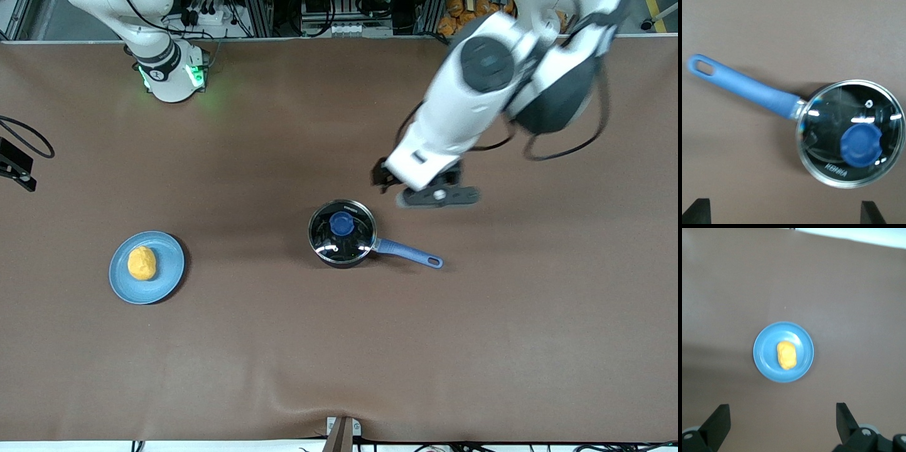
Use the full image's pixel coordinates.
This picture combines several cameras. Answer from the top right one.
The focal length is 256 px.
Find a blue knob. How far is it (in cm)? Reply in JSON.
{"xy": [860, 145], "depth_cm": 34.7}
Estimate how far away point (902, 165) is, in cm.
50.3
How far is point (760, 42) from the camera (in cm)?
43.6
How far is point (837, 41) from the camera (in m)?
0.45
